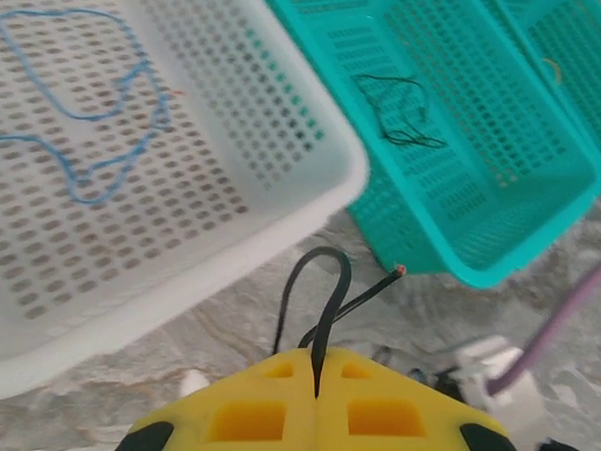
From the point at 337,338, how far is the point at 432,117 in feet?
0.959

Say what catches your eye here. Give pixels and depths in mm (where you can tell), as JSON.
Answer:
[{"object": "white basket", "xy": [321, 162], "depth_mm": 325}, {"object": "curled black wire", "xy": [397, 116]}, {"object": "blue cable", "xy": [70, 110]}, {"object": "black cable", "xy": [330, 312]}]

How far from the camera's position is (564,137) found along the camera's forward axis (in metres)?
0.450

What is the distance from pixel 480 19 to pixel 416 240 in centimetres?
28.1

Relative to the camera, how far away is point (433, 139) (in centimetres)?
49.6

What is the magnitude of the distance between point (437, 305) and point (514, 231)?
96 mm

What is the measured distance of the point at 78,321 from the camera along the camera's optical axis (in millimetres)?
290

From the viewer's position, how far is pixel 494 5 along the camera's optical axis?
1.633 feet

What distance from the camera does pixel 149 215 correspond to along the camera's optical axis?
0.335 m

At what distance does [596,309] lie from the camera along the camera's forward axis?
52.0 cm

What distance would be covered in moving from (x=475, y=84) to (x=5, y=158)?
17.66 inches

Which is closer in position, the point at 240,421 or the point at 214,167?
the point at 240,421

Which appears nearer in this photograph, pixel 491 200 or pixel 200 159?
pixel 200 159

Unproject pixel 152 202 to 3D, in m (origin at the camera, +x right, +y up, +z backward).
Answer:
(-0.109, 0.017, -0.340)

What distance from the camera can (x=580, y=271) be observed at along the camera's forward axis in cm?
53.5

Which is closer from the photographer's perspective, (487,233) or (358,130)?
(358,130)

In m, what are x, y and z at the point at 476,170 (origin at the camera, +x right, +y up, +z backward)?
(0.201, 0.063, -0.514)

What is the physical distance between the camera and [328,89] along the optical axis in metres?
0.328
